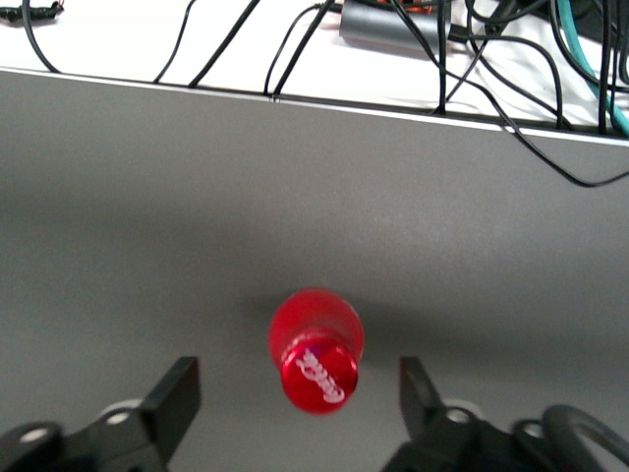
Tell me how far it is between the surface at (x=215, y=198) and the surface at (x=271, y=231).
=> around 0.055 m
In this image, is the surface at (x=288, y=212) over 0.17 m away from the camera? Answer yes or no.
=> yes
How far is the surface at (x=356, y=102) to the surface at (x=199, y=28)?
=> around 0.158 m
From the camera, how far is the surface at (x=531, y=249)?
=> around 0.323 m
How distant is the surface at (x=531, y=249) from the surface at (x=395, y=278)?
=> around 0.121 m
